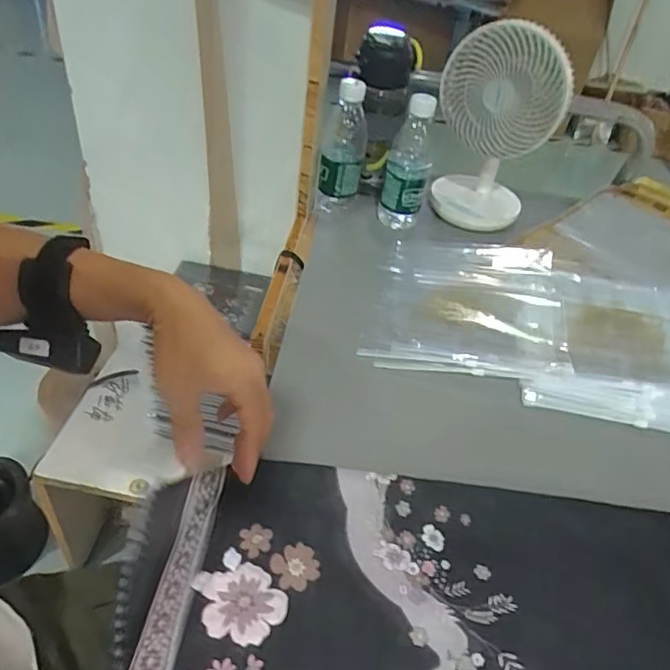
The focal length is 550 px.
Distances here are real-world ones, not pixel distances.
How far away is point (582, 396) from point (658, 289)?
22.7 cm

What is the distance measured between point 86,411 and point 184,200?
398 mm

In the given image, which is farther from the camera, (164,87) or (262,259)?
(262,259)

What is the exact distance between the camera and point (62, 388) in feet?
4.052

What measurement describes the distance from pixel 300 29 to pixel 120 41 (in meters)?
0.298

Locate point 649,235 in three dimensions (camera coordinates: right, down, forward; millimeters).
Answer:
(449, -142, 789)

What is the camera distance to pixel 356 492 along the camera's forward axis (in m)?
0.463

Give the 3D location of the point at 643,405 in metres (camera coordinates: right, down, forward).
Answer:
(0.306, 0.070, 0.548)

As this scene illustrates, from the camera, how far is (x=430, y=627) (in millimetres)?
388

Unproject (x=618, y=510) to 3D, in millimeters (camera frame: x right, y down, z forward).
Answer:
(243, 151, 473)

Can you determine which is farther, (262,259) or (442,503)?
(262,259)

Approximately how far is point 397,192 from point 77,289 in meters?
0.459

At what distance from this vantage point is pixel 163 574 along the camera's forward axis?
0.414 metres

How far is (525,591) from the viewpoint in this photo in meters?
0.412

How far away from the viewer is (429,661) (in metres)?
0.371

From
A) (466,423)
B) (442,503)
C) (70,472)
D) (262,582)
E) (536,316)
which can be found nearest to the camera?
(262,582)

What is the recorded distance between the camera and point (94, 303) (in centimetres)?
42.6

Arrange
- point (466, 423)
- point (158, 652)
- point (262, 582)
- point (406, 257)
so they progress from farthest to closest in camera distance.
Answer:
1. point (406, 257)
2. point (466, 423)
3. point (262, 582)
4. point (158, 652)

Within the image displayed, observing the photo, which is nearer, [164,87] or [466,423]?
[466,423]

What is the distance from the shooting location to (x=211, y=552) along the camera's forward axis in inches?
16.67

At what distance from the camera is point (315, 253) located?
2.442 feet

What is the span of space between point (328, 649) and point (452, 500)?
0.156m

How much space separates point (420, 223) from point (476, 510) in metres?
0.438
